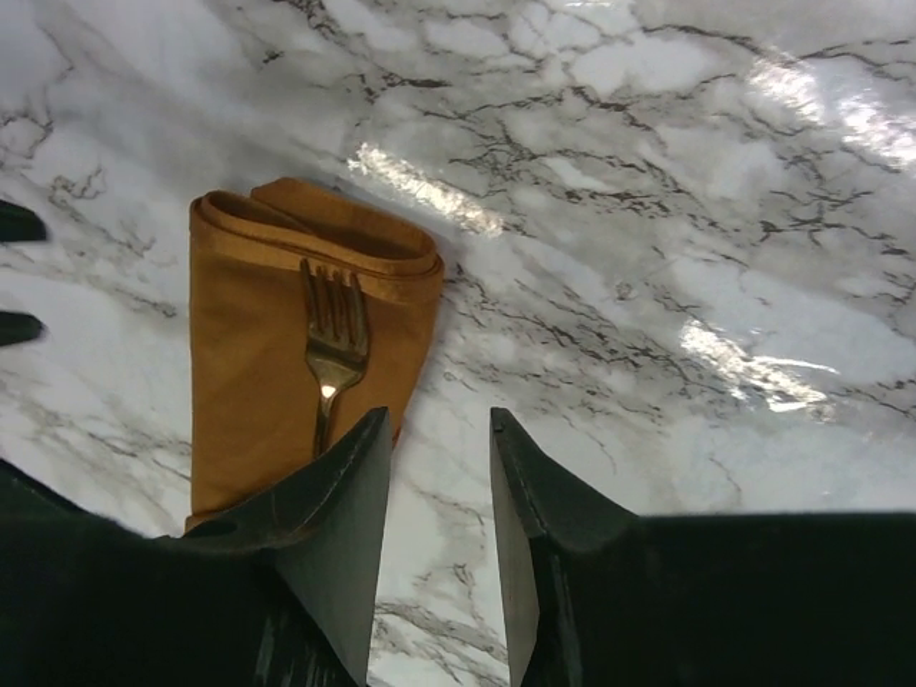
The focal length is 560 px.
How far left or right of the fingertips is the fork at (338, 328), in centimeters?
Left by 3.6 centimeters
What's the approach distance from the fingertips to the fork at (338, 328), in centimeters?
About 5.0 centimeters
